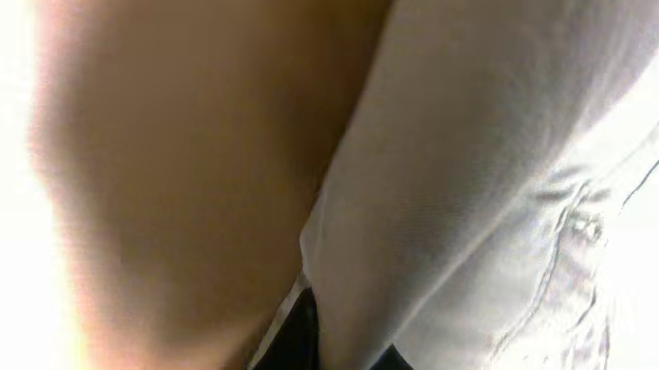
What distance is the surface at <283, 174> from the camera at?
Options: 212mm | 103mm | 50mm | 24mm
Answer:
103mm
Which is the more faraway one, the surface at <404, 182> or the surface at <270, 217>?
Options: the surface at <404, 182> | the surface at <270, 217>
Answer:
the surface at <404, 182>
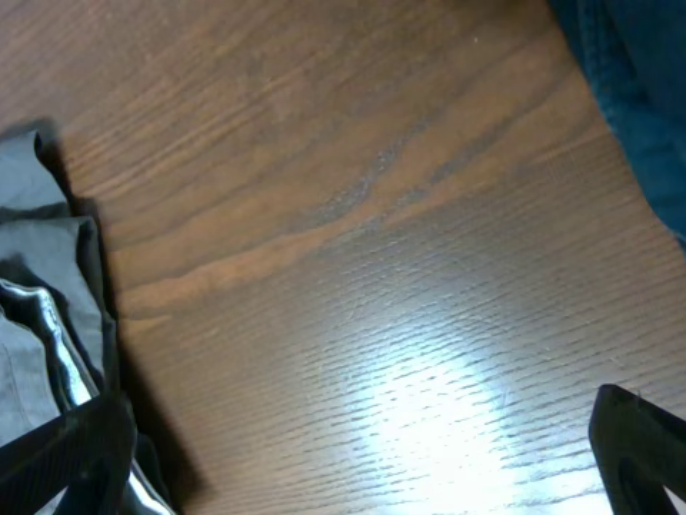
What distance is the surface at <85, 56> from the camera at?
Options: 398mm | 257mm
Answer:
257mm
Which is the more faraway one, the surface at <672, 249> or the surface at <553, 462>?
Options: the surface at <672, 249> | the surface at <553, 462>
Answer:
the surface at <553, 462>
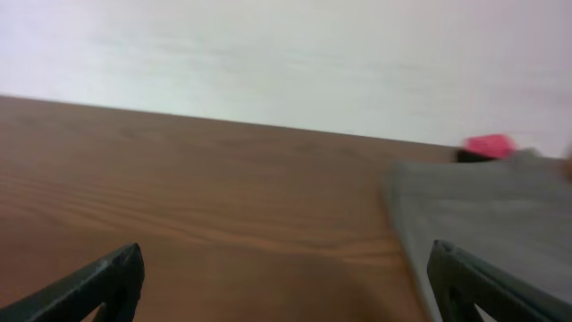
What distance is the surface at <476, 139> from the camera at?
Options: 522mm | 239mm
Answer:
522mm
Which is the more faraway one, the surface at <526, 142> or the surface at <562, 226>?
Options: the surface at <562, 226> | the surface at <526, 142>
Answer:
the surface at <526, 142>
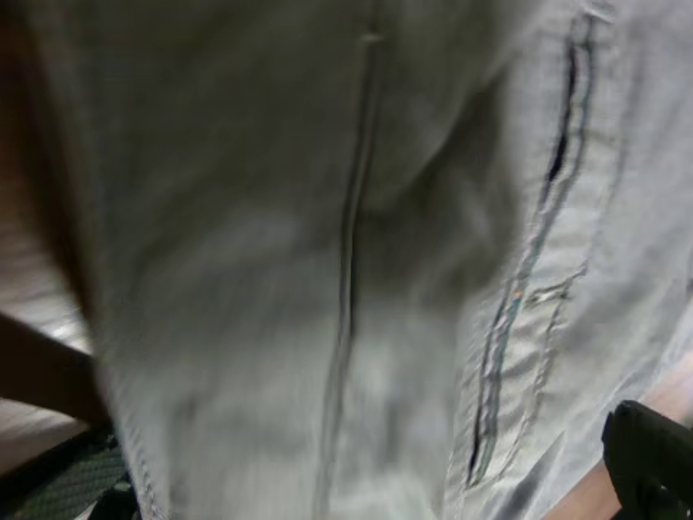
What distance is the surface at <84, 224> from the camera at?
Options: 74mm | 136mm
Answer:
74mm
